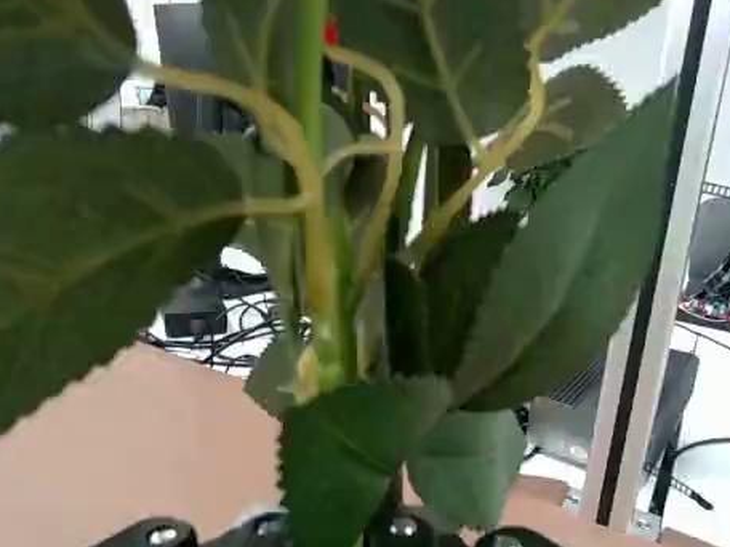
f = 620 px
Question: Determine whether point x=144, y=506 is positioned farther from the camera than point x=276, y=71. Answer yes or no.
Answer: Yes.

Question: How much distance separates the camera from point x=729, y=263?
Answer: Point x=729, y=263 lies at roughly 161.6 cm from the camera.

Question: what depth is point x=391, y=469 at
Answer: Judging by eye, point x=391, y=469 is 9.4 cm from the camera.

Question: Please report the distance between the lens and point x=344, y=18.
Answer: Point x=344, y=18 appears at a camera distance of 8.3 cm.

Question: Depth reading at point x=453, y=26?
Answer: Looking through the camera, point x=453, y=26 is about 8.4 cm away.

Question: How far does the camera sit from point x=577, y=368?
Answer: From the lens, point x=577, y=368 is about 9.5 cm away.

